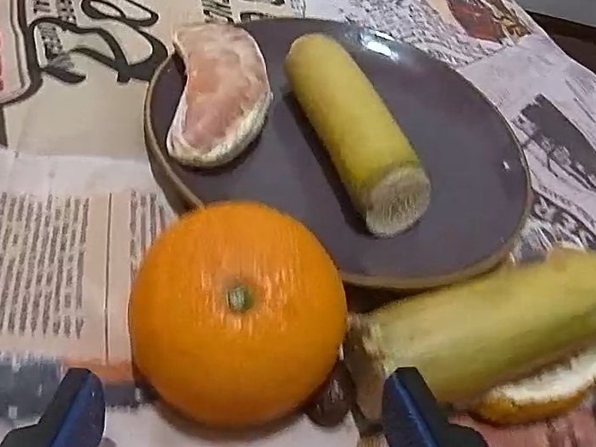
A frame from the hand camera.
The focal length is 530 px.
which nearer the orange at <237, 299> vs the dark round plate = orange
width of the orange at <237, 299> in scene (cm) = 6.2
range the dark round plate at <466, 144> to the orange at <237, 299> (cm) = 18.8
